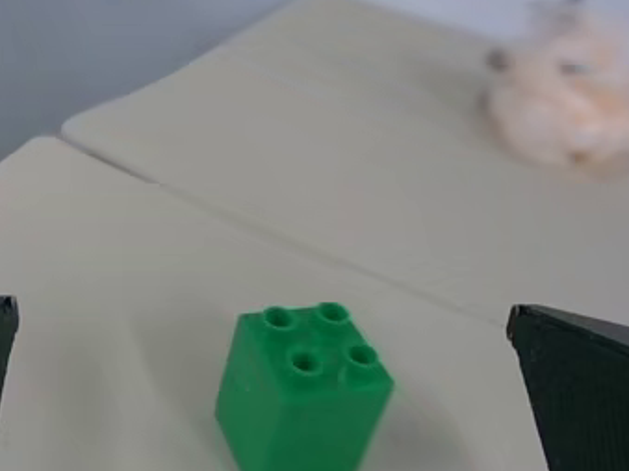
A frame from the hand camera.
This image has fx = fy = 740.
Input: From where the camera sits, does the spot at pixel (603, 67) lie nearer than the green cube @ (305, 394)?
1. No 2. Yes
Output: 1.
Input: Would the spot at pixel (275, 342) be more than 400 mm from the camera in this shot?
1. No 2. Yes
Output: 1.
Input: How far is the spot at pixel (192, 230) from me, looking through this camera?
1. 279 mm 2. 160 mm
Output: 1.
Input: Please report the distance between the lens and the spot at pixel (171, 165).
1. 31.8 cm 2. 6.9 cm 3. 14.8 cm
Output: 1.
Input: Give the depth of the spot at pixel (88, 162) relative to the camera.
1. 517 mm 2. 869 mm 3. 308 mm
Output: 3.
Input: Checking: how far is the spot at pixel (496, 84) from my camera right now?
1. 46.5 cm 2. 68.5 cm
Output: 1.
